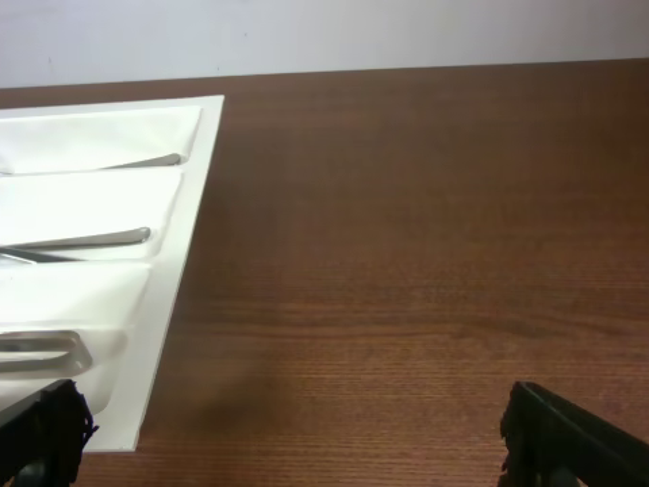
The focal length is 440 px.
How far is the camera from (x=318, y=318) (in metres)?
0.31

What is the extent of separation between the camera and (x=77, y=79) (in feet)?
1.86

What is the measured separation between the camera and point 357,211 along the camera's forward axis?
394 mm

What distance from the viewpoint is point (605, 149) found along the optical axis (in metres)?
0.44

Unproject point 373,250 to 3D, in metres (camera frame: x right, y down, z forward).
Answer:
(0.039, 0.006, 0.356)

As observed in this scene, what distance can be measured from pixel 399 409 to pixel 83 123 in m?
0.38

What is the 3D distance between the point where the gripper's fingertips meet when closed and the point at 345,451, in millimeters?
168

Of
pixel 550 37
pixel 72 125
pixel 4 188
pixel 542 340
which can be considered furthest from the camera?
pixel 550 37

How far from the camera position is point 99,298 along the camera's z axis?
0.28m

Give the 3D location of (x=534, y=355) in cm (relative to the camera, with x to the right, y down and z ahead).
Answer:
(13.0, 6.9, 28.1)

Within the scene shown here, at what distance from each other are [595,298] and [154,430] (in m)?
0.30

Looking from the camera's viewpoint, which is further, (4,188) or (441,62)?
(441,62)

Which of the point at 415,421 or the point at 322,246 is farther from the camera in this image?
the point at 322,246

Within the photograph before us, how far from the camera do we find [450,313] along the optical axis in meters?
0.31

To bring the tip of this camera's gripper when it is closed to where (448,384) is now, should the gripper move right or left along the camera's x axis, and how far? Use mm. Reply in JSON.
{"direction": "right", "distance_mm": 81}

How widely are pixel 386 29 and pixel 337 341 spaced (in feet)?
1.38

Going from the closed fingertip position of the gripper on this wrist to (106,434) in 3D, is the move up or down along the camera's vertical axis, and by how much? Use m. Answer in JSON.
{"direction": "down", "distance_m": 0.053}

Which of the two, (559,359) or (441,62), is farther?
(441,62)

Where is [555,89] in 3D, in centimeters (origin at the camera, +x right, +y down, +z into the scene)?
(27.2, -18.2, 53.7)

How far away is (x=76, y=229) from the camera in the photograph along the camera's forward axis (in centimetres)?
36.4

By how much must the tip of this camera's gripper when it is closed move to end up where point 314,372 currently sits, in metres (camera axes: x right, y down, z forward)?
(0.000, 0.047, 0.184)

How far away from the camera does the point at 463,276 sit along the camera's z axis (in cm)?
33.0

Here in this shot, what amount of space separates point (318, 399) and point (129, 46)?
0.51 m

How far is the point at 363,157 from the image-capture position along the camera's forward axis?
1.503 ft

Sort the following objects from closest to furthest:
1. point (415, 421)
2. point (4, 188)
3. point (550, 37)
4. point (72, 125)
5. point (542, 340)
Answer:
point (415, 421) < point (542, 340) < point (4, 188) < point (72, 125) < point (550, 37)

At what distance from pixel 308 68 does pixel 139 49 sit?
21.9cm

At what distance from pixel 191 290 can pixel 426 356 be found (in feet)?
0.59
